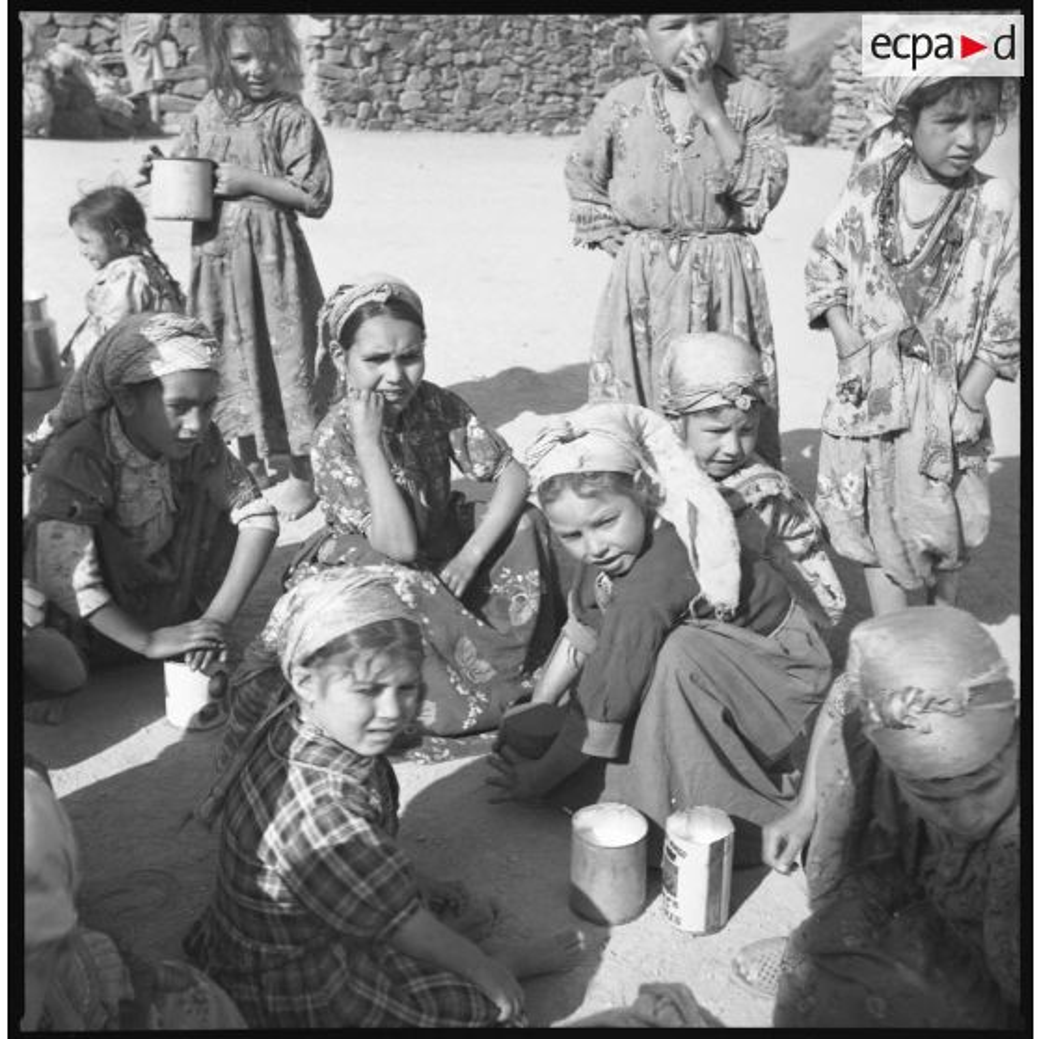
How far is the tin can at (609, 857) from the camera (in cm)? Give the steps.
Endpoints: (609, 802), (608, 926)
Physical size ~ 28.8 cm
Apparent size = sqrt((609 - 608)**2 + (926 - 802)**2) = 124 px
Focal length ~ 1280 px
Distance from the camera = focal length * physical size / apparent size = 1280 * 28.8 / 124 = 297.3 cm
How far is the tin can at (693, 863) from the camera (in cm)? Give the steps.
Endpoints: (699, 806), (694, 936)
Physical size ~ 29.4 cm
Apparent size = sqrt((699 - 694)**2 + (936 - 806)**2) = 130 px
Distance from the camera = focal length * physical size / apparent size = 1280 * 29.4 / 130 = 289.5 cm
